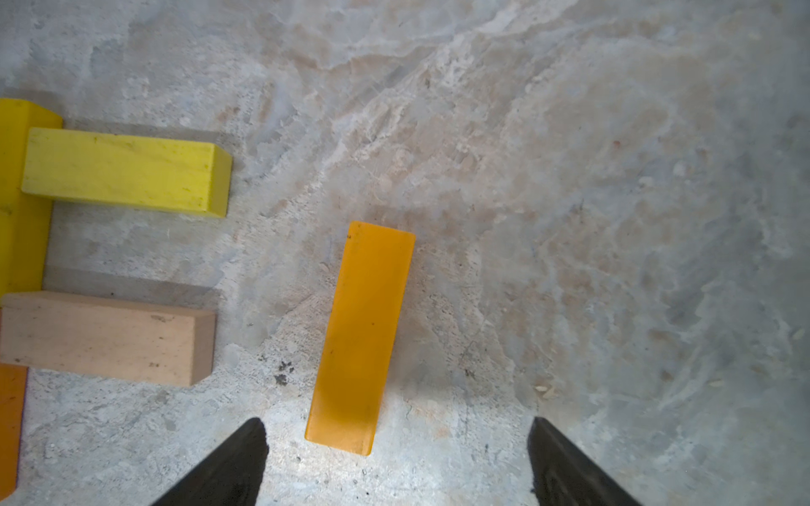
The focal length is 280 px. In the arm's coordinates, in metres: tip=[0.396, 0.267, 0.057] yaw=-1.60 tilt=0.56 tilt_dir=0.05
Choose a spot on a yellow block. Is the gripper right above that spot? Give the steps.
Yellow block: at (361, 331)
Going straight down, the gripper lands at: (398, 390)
Offset right in the picture ≈ -0.016 m
Offset up in the picture ≈ 0.028 m
Picture right, in the arm's axes = (cos(yaw), sin(yaw)) = (cos(-1.60), sin(-1.60)) = (-0.029, -1.000)
Picture up, in the arm's axes = (-sin(yaw), cos(yaw)) = (1.000, -0.029)
Move = offset right × picture right + offset up × picture up = -0.016 × (-0.029, -1.000) + 0.028 × (1.000, -0.029) = (0.028, 0.015) m
Target = tip + move = (0.396, 0.267) + (0.028, 0.015) = (0.424, 0.282) m
Length of the move = √(0.028² + 0.015²) = 0.032 m
Lined up (within 0.02 m)? 0.032 ≥ 0.02, so no
